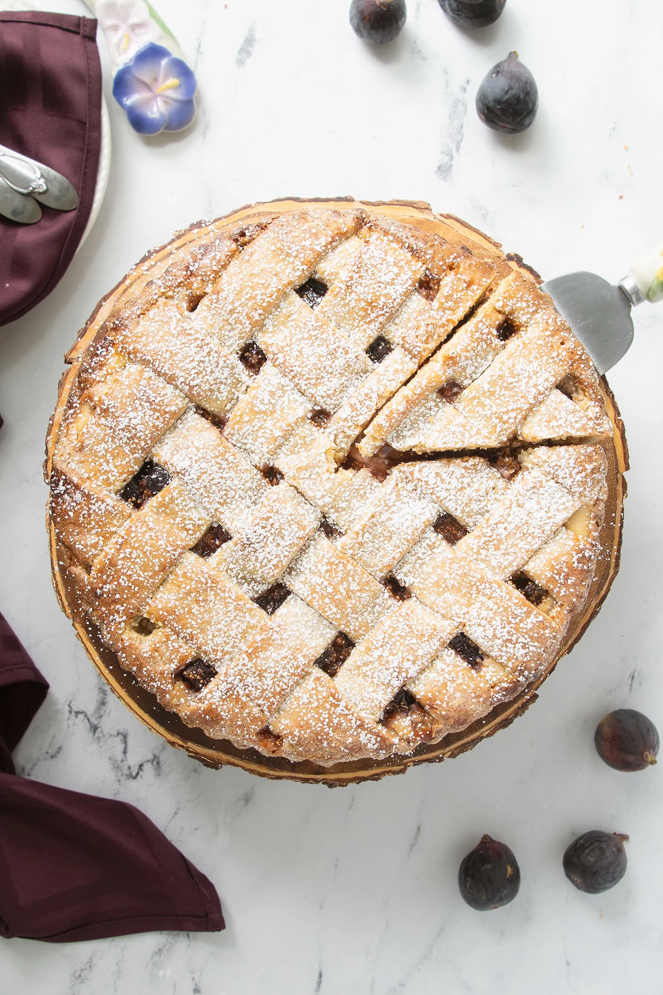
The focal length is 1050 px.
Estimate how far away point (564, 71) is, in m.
0.58
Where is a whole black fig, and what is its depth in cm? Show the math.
Pixel: (508, 97)
Edges: (505, 131), (513, 52)
Size in pixels = sqrt((513 - 505)^2 + (131 - 52)^2) = 79 px
True size ≈ 4.2 cm
Distance from the camera = focal length * true size / size in pixels = 1050 * 4.2 / 79 = 55.8 cm
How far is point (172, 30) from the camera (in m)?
0.58
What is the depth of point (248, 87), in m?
0.58
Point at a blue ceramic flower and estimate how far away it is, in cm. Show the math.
Pixel: (156, 90)
Edges: (138, 49), (172, 130)
Size in pixels = sqrt((172 - 138)^2 + (130 - 49)^2) = 88 px
True size ≈ 4.8 cm
Distance from the camera = focal length * true size / size in pixels = 1050 * 4.8 / 88 = 57.3 cm
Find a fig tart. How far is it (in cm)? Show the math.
Pixel: (330, 482)
Edges: (52, 427), (616, 538)
Size in pixels = sqrt((616 - 52)^2 + (538 - 427)^2) = 575 px
True size ≈ 25.7 cm
Distance from the camera = focal length * true size / size in pixels = 1050 * 25.7 / 575 = 46.9 cm
